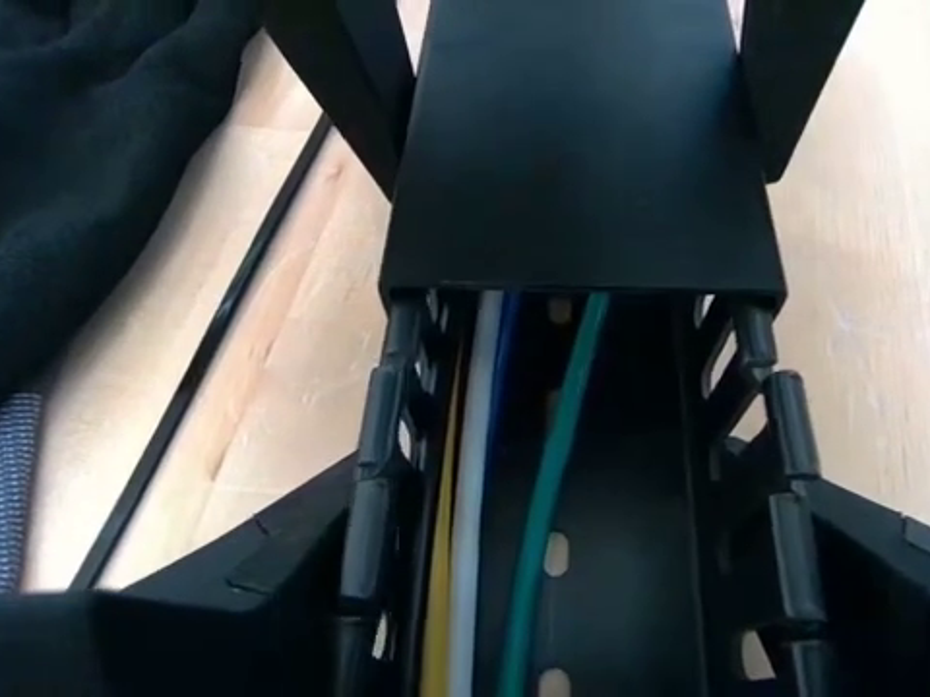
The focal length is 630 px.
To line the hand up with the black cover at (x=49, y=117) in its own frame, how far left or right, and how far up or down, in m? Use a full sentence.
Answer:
It's 0.125 m left and 0.058 m up in the gripper's frame.
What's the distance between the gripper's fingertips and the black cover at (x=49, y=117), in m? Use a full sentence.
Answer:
Distance from the claw tips to the black cover at (x=49, y=117) is estimated at 0.154 m.
